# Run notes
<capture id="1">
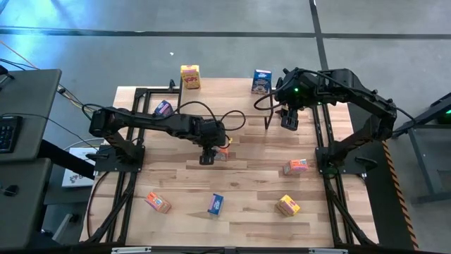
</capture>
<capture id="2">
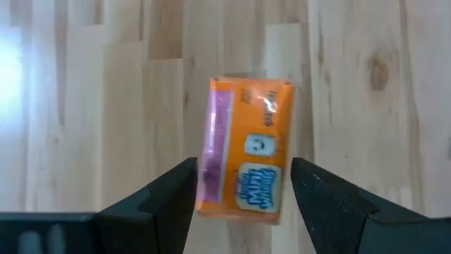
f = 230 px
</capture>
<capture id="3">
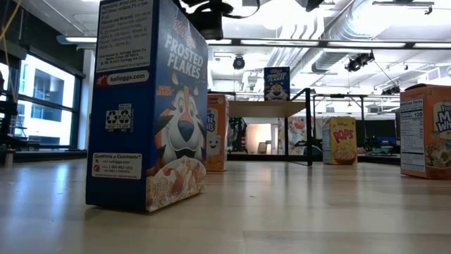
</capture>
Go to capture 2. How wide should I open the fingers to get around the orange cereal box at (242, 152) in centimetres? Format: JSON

{"value_cm": 4.0}

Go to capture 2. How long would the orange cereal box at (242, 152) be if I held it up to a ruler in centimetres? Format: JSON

{"value_cm": 6.9}

